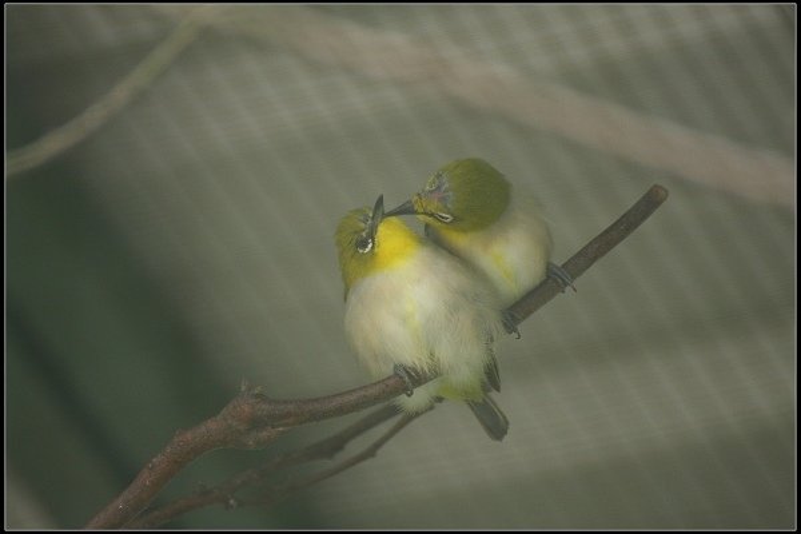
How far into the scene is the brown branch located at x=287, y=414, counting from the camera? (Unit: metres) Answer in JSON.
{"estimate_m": 0.409}
